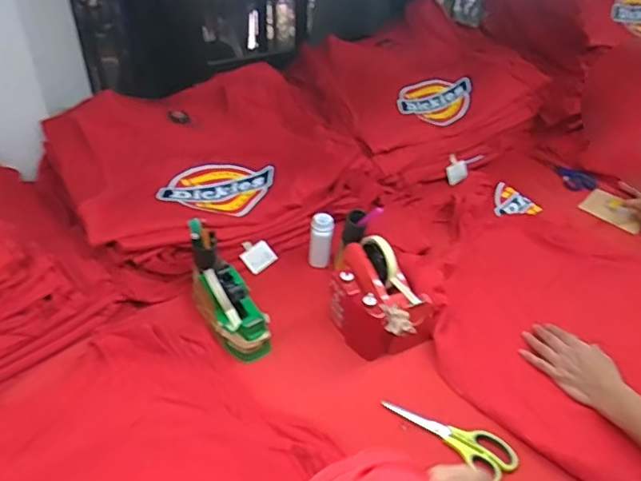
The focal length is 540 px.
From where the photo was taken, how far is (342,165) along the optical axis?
3.339ft

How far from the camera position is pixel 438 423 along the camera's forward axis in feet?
2.515

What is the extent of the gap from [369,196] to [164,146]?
414mm

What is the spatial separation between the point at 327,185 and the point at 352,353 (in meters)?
0.325

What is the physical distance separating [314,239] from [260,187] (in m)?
0.159

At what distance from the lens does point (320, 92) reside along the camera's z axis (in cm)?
122.0

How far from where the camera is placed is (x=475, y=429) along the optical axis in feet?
2.503

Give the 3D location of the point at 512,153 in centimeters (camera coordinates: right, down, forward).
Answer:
(43.5, -19.8, 123.1)

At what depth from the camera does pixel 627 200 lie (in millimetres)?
1113

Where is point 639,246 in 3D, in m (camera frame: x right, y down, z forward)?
(0.621, 0.012, 1.060)

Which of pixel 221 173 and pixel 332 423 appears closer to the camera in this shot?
pixel 332 423

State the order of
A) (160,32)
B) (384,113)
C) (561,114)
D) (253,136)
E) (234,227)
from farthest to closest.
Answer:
(160,32) > (384,113) > (561,114) > (253,136) > (234,227)

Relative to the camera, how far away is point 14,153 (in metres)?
1.033

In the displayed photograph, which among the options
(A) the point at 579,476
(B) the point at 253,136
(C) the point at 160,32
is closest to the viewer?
(A) the point at 579,476

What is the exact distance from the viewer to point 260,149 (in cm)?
107.0

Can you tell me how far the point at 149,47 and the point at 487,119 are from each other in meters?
0.967

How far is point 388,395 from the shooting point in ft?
2.571

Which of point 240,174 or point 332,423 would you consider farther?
point 240,174

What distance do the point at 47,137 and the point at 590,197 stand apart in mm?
1094

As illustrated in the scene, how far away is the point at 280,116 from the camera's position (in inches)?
42.75

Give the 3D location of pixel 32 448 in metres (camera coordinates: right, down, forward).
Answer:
(-0.358, 0.259, 0.677)

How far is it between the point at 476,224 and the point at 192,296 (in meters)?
0.570

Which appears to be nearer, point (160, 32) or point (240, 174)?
point (240, 174)
